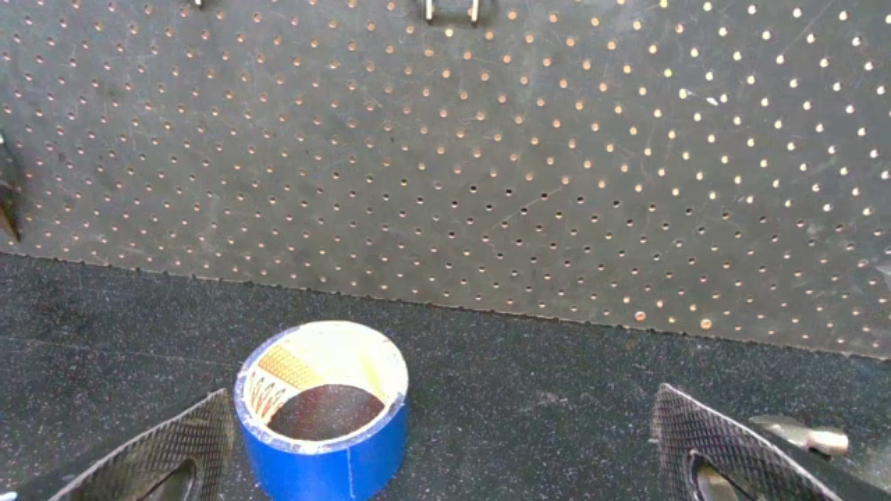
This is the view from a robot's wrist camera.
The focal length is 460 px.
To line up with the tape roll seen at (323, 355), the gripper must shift left.
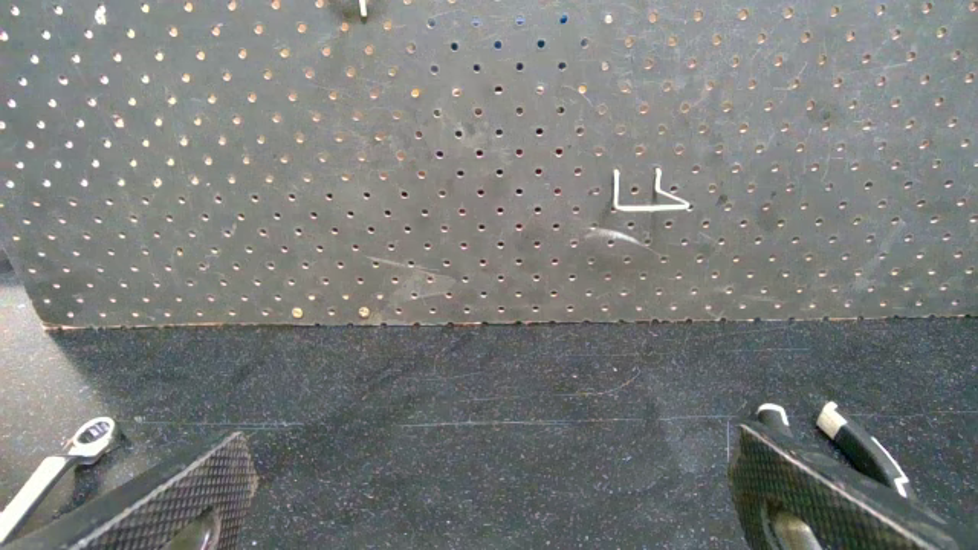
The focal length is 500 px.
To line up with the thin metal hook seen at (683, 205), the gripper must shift right.
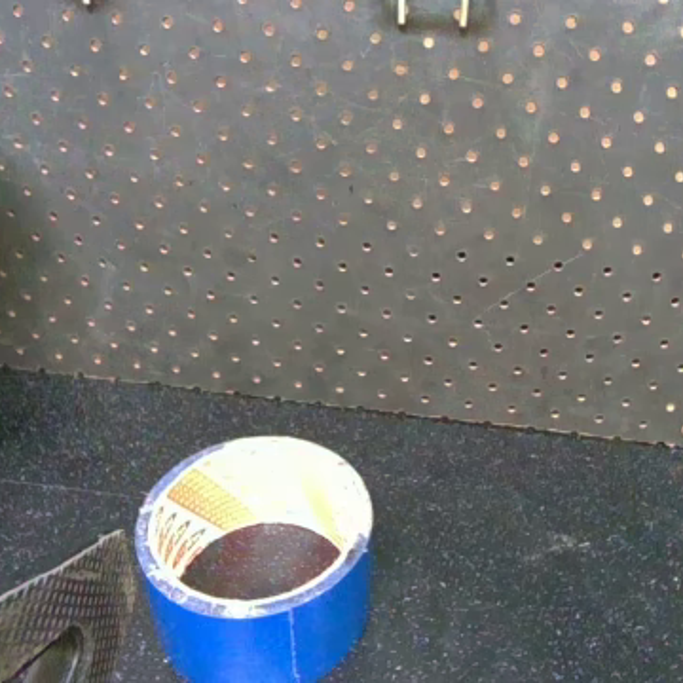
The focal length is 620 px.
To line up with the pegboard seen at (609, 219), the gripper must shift right.
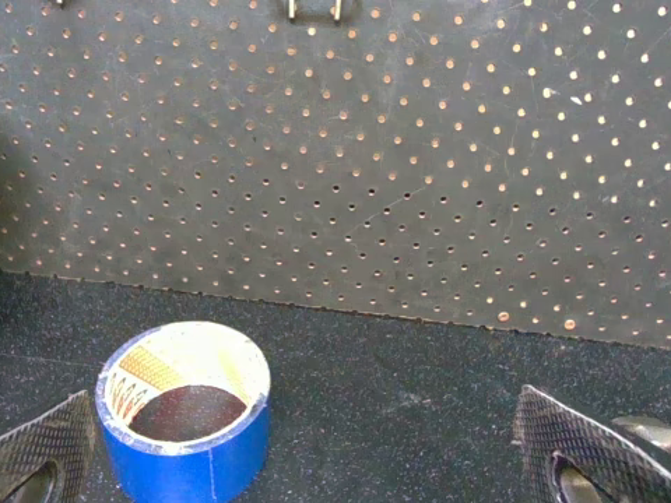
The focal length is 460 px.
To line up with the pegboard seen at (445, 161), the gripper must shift right.
